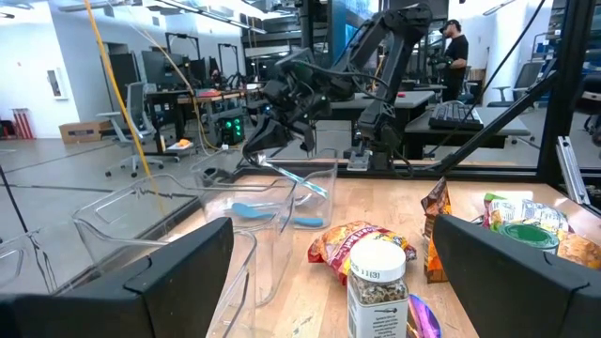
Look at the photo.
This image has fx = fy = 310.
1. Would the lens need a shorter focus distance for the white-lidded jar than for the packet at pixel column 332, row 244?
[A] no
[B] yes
B
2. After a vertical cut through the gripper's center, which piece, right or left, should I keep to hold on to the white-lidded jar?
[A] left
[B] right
B
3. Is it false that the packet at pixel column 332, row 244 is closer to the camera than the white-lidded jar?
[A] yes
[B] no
A
